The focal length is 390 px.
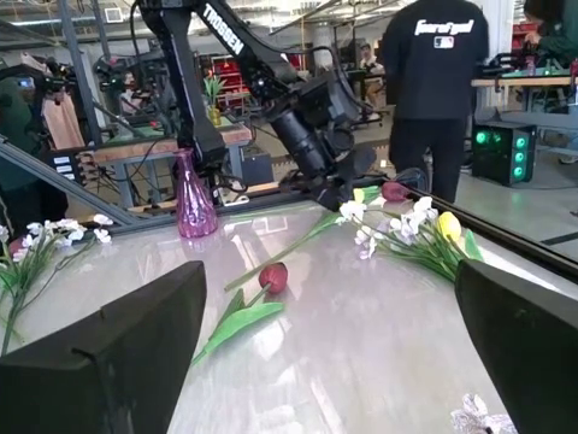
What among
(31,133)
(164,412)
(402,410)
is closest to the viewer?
(164,412)

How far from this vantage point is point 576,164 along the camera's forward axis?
11.602ft

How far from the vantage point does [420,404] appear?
0.958ft

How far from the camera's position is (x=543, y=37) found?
3314mm

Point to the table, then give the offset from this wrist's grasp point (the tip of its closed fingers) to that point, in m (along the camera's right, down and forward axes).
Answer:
[326,316], offset (0.030, 0.087, 0.304)

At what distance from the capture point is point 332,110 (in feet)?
1.787

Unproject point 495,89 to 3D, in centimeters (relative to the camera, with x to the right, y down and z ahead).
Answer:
(190.5, -117.0, 356.2)

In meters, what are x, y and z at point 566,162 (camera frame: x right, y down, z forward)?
(2.599, -0.512, 3.610)

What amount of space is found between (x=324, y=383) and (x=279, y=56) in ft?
1.500

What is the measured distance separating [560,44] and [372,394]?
3917 millimetres

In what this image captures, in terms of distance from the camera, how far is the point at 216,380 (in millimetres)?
342

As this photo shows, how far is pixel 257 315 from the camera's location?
402 mm

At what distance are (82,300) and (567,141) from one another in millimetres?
3901

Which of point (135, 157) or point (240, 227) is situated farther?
point (135, 157)

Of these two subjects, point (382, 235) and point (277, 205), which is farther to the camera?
point (277, 205)

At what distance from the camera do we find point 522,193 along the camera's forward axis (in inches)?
121.44

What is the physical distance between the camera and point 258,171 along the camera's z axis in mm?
2780

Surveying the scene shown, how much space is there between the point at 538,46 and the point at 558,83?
664mm
